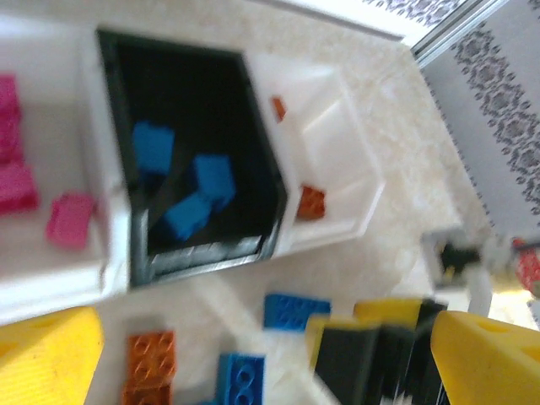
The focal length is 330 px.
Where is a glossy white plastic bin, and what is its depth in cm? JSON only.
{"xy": [319, 143], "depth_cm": 38.5}
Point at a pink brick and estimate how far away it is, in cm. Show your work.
Pixel: (66, 231)
Endpoints: (63, 247), (75, 193)
Size in the image = sqrt((75 - 63)**2 + (247 - 193)**2) = 55 px
Actual size ~ 3.7 cm
Distance from the camera = focal length * actual size / size in the image = 330 * 3.7 / 55 = 22.2 cm
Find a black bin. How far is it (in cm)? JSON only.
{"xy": [194, 90], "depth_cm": 30.9}
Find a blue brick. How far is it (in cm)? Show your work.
Pixel: (288, 312)
Endpoints: (294, 330), (299, 296)
Size in the image = sqrt((299 - 294)**2 + (330 - 296)**2) = 34 px
Actual size ~ 3.0 cm
Distance from the camera = focal length * actual size / size in the image = 330 * 3.0 / 34 = 29.1 cm
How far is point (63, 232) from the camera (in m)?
0.216
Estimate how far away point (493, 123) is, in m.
0.620
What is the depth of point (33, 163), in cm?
24.9
